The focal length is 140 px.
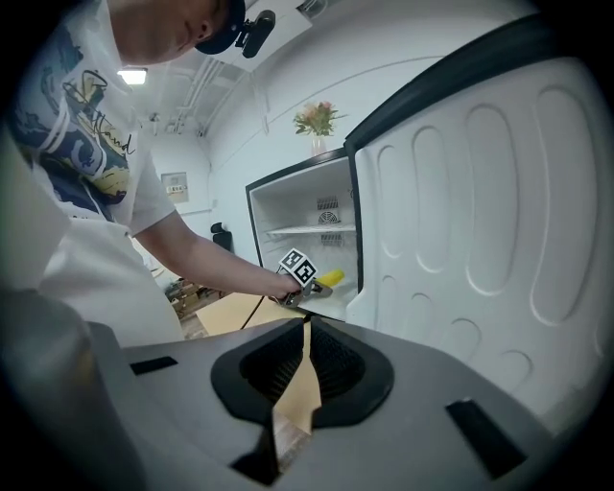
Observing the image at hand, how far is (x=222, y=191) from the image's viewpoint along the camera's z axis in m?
2.05

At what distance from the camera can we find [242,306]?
587 mm

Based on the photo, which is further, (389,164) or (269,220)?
(269,220)

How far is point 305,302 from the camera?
48.1cm

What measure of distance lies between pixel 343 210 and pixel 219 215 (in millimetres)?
2493

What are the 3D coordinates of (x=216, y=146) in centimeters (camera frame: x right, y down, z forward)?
(-152.7, -166.3, 190.8)

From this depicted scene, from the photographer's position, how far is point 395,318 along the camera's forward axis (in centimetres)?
18.9

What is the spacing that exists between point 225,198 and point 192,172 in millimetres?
915

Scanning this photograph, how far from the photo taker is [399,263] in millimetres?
174

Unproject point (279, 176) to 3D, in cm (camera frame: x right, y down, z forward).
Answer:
(-7.7, -18.7, 37.0)

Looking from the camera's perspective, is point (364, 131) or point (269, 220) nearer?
point (364, 131)

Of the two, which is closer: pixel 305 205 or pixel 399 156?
pixel 399 156

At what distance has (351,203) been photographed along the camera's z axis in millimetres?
480

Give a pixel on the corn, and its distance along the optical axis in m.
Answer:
(331, 278), 0.497 m

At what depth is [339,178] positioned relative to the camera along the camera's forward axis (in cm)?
38.9

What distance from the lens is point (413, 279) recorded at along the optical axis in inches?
5.99

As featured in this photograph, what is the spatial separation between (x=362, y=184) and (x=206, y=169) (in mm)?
3043

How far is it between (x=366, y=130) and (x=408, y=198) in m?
0.10
